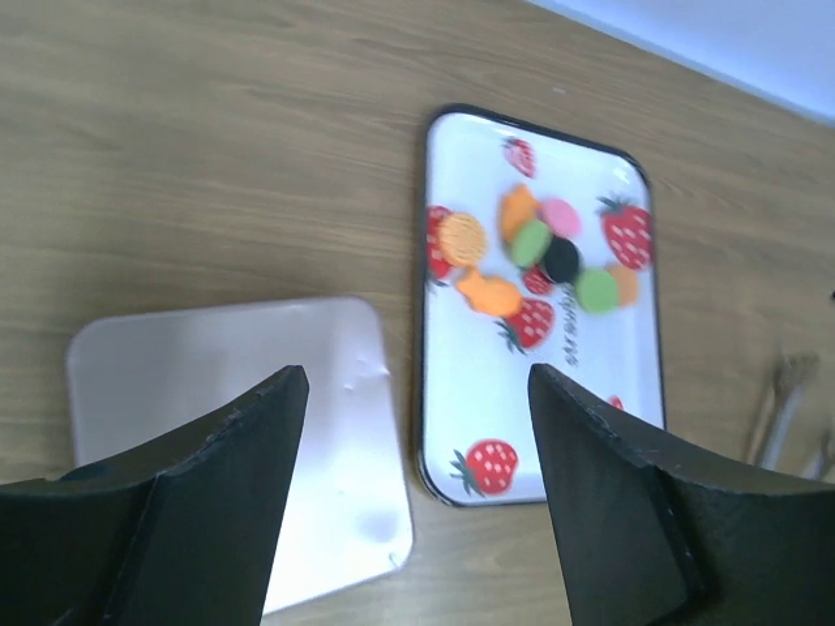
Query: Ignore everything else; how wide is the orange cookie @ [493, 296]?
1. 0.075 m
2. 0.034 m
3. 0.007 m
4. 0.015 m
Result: 2
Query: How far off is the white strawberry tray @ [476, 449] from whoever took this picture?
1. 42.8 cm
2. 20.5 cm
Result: 1
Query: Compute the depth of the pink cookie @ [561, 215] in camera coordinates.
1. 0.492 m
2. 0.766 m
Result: 1
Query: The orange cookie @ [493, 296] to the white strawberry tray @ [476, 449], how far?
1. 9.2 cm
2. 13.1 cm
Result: 2
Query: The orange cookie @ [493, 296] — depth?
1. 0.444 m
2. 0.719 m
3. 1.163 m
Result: 1
